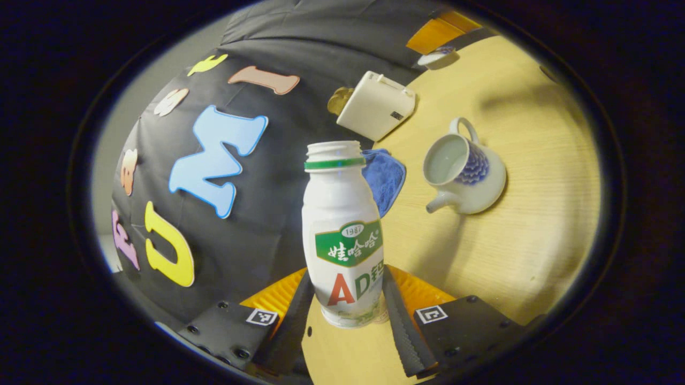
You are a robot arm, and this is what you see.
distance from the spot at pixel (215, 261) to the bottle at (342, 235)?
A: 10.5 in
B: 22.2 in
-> B
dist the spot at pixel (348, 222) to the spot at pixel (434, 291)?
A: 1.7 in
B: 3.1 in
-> B
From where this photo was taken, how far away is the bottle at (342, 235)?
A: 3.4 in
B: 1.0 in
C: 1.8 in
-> A
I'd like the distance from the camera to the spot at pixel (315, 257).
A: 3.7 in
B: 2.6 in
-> A
